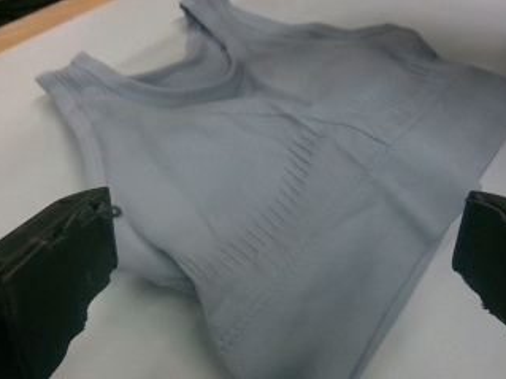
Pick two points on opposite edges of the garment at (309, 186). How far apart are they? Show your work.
Physical span ≈ 26.0 cm
Edge pixels: (135, 76), (427, 262)
Span in pixels = √((427 - 135)² + (262 - 76)²) = 346 px
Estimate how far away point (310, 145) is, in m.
0.21
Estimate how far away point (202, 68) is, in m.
0.30
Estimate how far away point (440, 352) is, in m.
0.17
